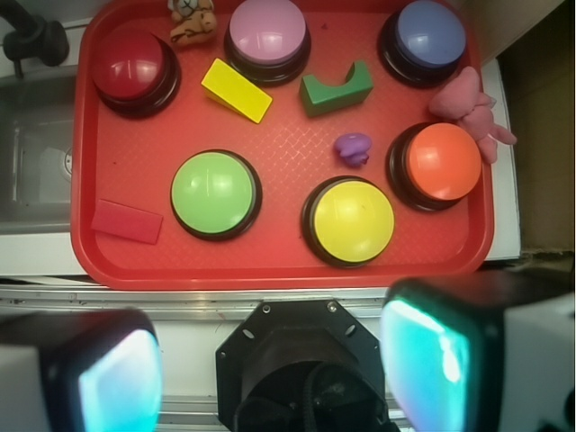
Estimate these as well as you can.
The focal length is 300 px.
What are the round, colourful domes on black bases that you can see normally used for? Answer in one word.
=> Pressing
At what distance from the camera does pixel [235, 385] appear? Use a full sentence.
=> The estimated depth of pixel [235, 385] from the camera is 26.4 centimetres.
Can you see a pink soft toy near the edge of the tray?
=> Yes, a pink soft toy is lying at the edge of the tray.
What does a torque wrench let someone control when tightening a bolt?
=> It lets them control how much turning force is applied to the bolt.
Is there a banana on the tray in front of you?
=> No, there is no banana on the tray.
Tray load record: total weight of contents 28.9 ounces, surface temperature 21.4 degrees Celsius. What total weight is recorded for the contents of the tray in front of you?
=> 28.9 ounces
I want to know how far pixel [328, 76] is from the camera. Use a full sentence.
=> Pixel [328, 76] lies at roughly 29.7 centimetres from the camera.
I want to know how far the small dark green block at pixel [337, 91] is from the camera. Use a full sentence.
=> Judging by eye, the small dark green block at pixel [337, 91] is 26.4 centimetres from the camera.
